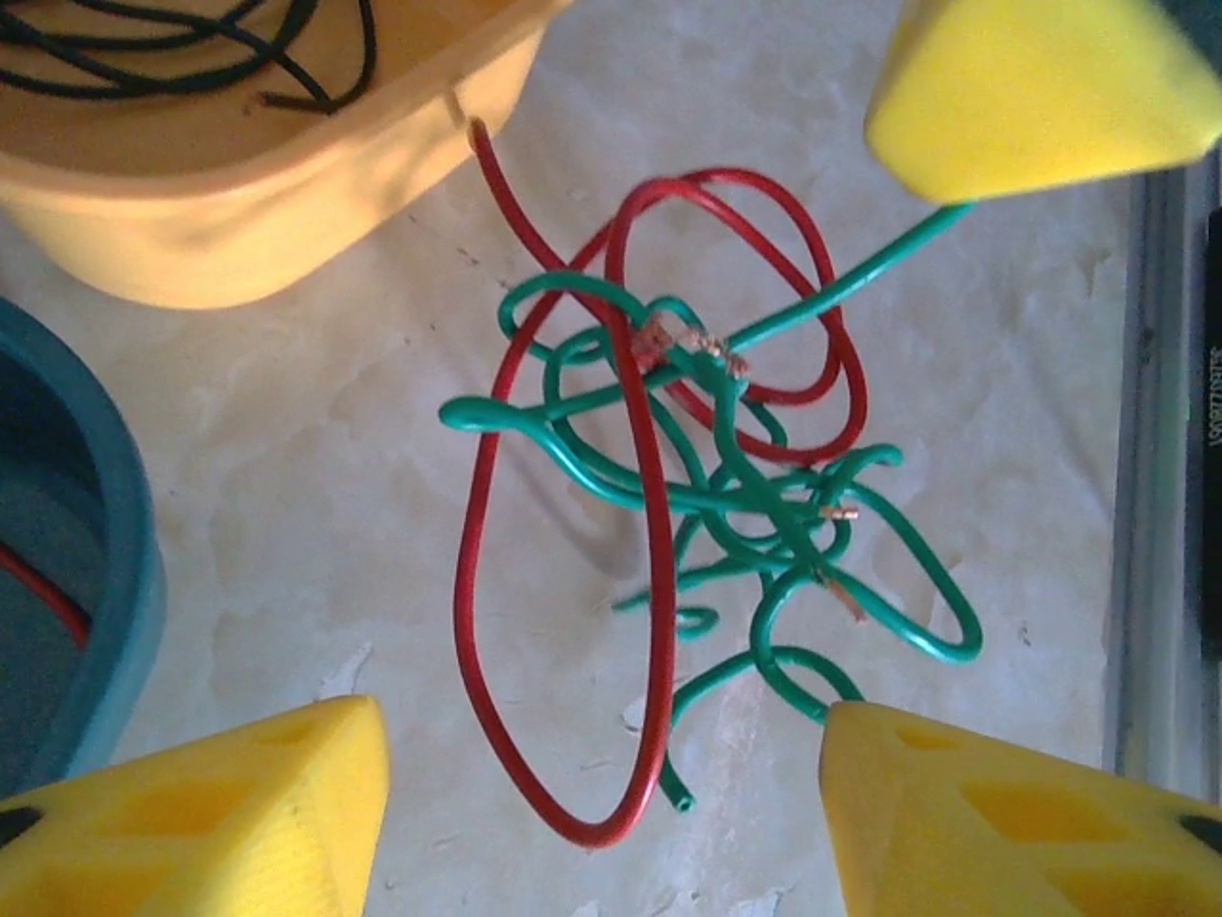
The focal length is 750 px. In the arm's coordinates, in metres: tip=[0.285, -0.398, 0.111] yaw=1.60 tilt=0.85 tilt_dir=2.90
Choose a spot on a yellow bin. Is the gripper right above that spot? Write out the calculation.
Yellow bin: pixel (193, 201)
Going straight down, the gripper lands at: (488, 739)
Offset right in the image ≈ -0.066 m
Offset up in the image ≈ 0.085 m
Image right, in the arm's axes = (cos(yaw), sin(yaw)) = (cos(1.60), sin(1.60)) = (-0.029, 1.000)
Image up, in the arm's axes = (-sin(yaw), cos(yaw)) = (-1.000, -0.029)
Move = offset right × image right + offset up × image up = -0.066 × (-0.029, 1.000) + 0.085 × (-1.000, -0.029) = (-0.083, -0.068) m
Goal = tip + move = (0.285, -0.398) + (-0.083, -0.068) = (0.202, -0.466) m
Length of the move = √((-0.083)² + (-0.068)²) = 0.107 m
Lined up (within 0.02 m)? 0.107 ≥ 0.02, so no
